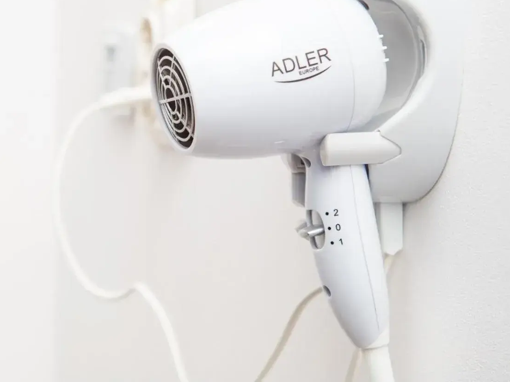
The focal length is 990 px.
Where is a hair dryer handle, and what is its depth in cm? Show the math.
Location: (347, 251)
Opposite edges: (316, 156), (370, 347)
Size in the image = sqrt((370 - 316)**2 + (347 - 156)**2) = 198 px
Physical size ~ 12.2 cm
Distance = focal length * physical size / size in the image = 990 * 12.2 / 198 = 61.0 cm
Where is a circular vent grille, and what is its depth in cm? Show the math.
Location: (175, 98)
Opposite edges: (163, 49), (187, 148)
Size in the image = sqrt((187 - 163)**2 + (148 - 49)**2) = 102 px
Physical size ~ 6.2 cm
Distance = focal length * physical size / size in the image = 990 * 6.2 / 102 = 60.2 cm
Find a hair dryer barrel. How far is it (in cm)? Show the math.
Location: (270, 73)
Opposite edges: (157, 102), (381, 46)
Size in the image = sqrt((381 - 157)**2 + (102 - 46)**2) = 231 px
Physical size ~ 13.5 cm
Distance = focal length * physical size / size in the image = 990 * 13.5 / 231 = 57.9 cm
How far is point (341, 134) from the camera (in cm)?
59.5
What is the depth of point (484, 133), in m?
0.58
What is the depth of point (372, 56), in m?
0.58
